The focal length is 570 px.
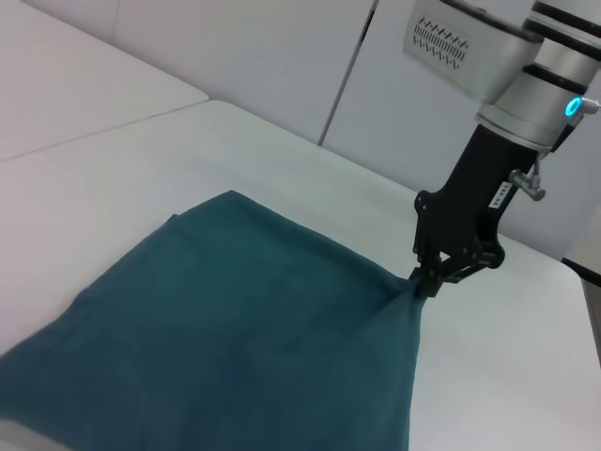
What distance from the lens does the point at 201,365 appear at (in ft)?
1.25

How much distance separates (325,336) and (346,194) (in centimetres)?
30.2

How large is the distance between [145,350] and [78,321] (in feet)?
0.16

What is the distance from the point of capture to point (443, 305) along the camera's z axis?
0.56 meters

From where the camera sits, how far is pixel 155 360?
370mm

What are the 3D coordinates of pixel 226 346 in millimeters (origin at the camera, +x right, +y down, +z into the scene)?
(-48, 83, 404)

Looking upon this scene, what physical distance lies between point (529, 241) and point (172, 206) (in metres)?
0.50

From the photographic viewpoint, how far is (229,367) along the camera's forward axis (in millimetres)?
387

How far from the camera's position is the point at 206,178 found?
24.50 inches

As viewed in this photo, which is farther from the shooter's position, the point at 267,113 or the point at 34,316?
the point at 267,113

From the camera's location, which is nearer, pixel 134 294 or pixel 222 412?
pixel 222 412

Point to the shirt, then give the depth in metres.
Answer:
(225, 318), 0.428 metres

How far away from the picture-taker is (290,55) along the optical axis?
0.81m

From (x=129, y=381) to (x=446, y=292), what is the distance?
34.9cm

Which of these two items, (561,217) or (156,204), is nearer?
(156,204)

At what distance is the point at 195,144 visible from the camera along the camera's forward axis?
692mm

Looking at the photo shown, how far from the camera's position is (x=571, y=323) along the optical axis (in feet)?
2.04

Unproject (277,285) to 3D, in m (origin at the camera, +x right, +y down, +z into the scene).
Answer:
(-0.014, 0.048, 0.487)
